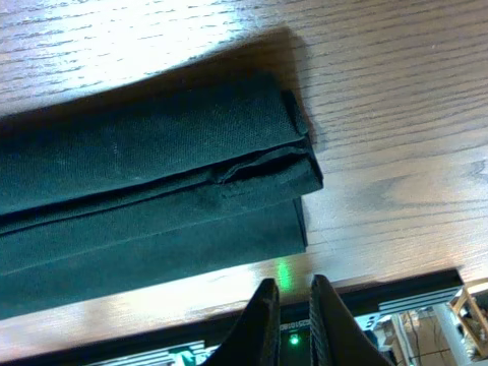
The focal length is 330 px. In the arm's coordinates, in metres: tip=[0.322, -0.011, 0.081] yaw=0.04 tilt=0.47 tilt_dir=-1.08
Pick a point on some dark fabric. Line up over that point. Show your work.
Dark fabric: pixel (98, 218)
Going straight down, the gripper lands at: (258, 145)
Gap right in the picture ≈ -0.085 m
Gap up in the picture ≈ -0.045 m
Picture right, in the arm's axes = (cos(yaw), sin(yaw)) = (cos(0.04), sin(0.04)) = (0.999, 0.040)
Picture up, in the arm's axes = (-sin(yaw), cos(yaw)) = (-0.040, 0.999)
Move = gap right × picture right + gap up × picture up = -0.085 × (0.999, 0.040) + (-0.045) × (-0.040, 0.999) = (-0.083, -0.048) m
Target = tip + move = (0.322, -0.011) + (-0.083, -0.048) = (0.239, -0.059) m
Distance to move = √((-0.083)² + (-0.048)²) = 0.096 m
Lined up before the move (within 0.02 m)? 0.096 ≥ 0.02, so no
